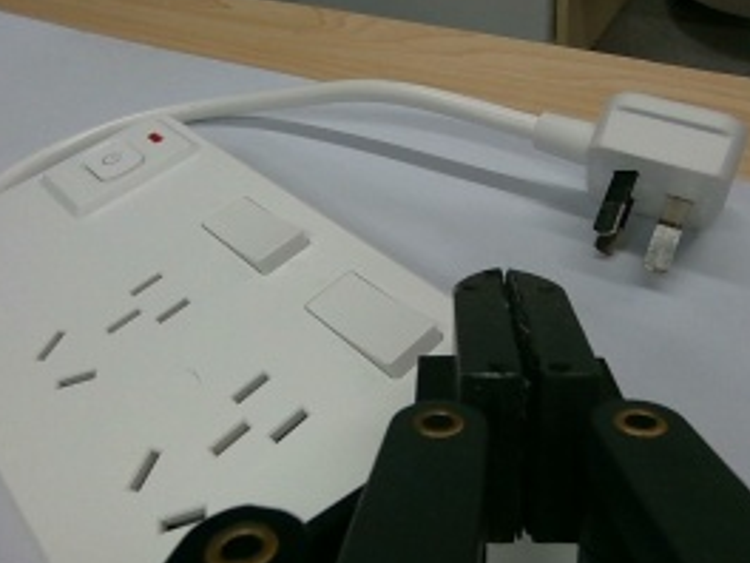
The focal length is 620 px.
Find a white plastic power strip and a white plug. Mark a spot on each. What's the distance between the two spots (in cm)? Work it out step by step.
White plastic power strip: at (177, 336), depth ≈ 13.1 cm
White plug: at (657, 152), depth ≈ 14.8 cm
Gap in the image plane ≈ 11.6 cm
Depth gap = 14.8 - 13.1 = 1.7 cm
Total distance = √(gap in the image plane² + depth gap²) = √(11.6² + 1.7²) = 11.7 cm
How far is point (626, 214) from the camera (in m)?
0.167
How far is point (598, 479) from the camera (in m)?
0.069
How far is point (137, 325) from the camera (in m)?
0.135
